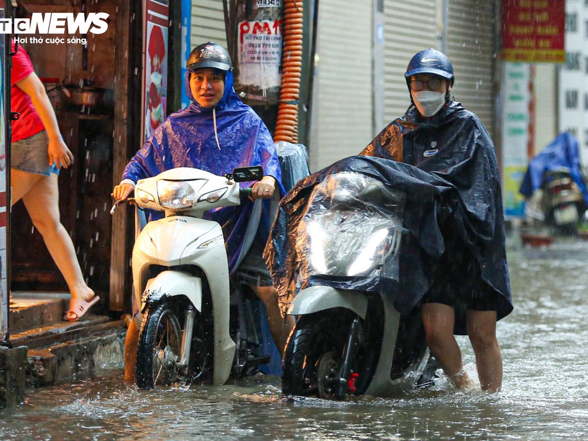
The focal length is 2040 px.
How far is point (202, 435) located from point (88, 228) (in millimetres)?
5581

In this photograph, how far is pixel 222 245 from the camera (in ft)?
36.1

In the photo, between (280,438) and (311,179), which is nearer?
(280,438)

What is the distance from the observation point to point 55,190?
13306 mm

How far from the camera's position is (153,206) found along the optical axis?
10917 mm

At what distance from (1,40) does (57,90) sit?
13.3ft

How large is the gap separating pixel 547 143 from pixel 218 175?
3350 cm

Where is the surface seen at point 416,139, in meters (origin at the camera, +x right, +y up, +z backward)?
(0.66, 0.43, -10.92)

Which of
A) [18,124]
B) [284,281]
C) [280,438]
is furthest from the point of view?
[18,124]

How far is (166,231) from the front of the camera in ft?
35.2

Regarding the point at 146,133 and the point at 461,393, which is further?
the point at 146,133

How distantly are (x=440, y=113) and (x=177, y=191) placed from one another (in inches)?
57.2

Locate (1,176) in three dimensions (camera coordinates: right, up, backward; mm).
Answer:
(-1454, 219, -10156)

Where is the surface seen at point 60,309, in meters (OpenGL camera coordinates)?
(-1.54, -0.59, -13.40)

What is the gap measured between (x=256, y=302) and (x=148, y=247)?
4.99 ft

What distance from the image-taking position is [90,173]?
558 inches

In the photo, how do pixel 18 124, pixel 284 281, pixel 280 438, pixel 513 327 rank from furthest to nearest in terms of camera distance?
pixel 513 327 > pixel 18 124 > pixel 284 281 > pixel 280 438

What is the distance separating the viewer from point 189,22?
1479 centimetres

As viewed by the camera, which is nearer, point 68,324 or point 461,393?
point 461,393

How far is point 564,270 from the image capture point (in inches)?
970

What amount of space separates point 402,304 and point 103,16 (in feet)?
15.1

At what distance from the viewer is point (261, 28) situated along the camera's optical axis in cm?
1412

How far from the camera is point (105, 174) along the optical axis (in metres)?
14.1
